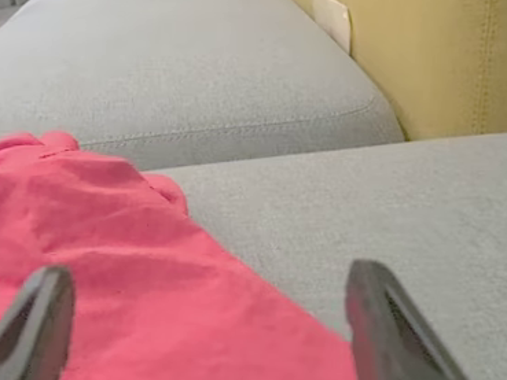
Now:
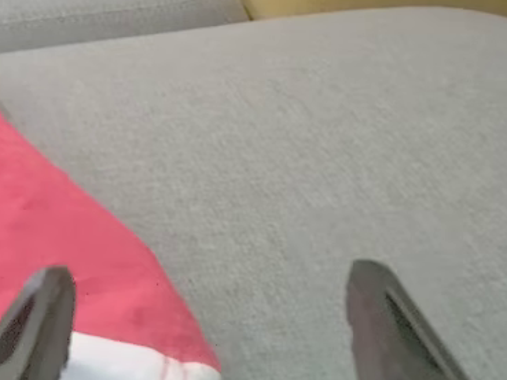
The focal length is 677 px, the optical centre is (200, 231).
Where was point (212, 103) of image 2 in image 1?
[401, 233]
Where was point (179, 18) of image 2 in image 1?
[336, 130]
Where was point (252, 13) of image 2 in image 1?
[406, 125]
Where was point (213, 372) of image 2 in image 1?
out of view
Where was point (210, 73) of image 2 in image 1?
[393, 200]
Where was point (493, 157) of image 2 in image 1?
out of view
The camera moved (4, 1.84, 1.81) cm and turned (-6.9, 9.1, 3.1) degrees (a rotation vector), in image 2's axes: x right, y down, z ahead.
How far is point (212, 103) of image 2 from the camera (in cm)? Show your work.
Match in image 1: (401, 233)
Lens distortion: small
With the camera's turn undone = (401, 233) rotated by (6.9, -9.1, -3.1) degrees = (287, 145)
Parallax in x = 287 − 212 = 75 px
Pixels from centre = 287 − 200 = 87 px
Depth = (focal length × move right − pixels from centre × move ahead) / parallax = (677 × 4 − 87 × 1.81) / 75 = (2708 − 157.47) / 75 = 2550.53 / 75 = 34.0 cm
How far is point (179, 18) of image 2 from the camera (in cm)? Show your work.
Match in image 1: (336, 130)
Lens distortion: small
With the camera's turn undone = (336, 130) rotated by (6.9, -9.1, -3.1) degrees = (221, 43)
Parallax in x = 221 − 179 = 42 px
Pixels from centre = 221 − 200 = 21 px
Depth = (focal length × move right − pixels from centre × move ahead) / parallax = (677 × 4 − 21 × 1.81) / 42 = (2708 − 38.01) / 42 = 2669.99 / 42 = 63.6 cm
